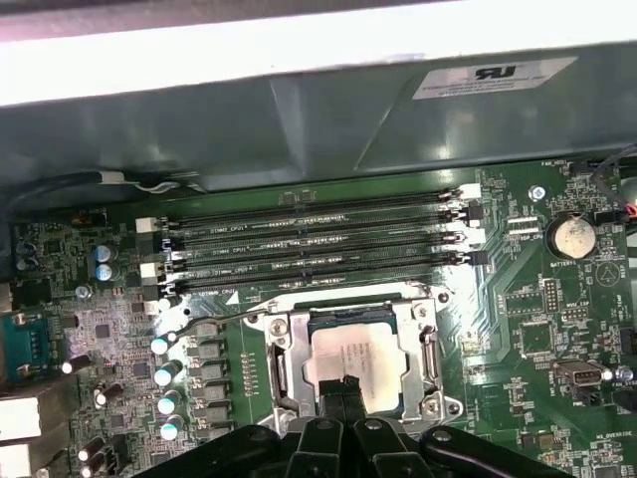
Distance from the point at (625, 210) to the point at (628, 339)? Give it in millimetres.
65
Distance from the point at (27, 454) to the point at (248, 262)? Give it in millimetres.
124
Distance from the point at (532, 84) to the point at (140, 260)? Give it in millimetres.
161
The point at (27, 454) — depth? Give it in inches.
6.5
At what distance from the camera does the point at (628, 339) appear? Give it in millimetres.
194
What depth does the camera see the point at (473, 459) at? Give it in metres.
0.097
